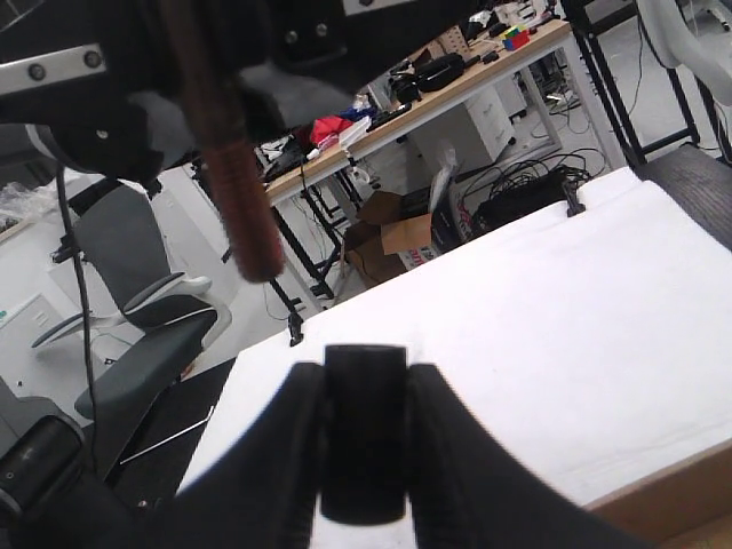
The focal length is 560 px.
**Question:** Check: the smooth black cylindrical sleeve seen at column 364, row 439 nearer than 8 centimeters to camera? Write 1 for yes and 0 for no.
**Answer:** 0

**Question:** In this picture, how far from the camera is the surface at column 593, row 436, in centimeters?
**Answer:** 39.9 centimeters from the camera.

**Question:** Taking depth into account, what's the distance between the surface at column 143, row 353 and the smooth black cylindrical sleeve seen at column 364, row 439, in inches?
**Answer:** Looks like 88.7 inches.

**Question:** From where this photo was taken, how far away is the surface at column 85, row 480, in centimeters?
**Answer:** Somewhere near 55.5 centimeters.

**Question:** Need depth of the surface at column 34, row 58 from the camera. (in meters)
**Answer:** 0.152 meters.

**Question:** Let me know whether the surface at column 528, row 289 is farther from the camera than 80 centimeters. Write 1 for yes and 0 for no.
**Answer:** 0

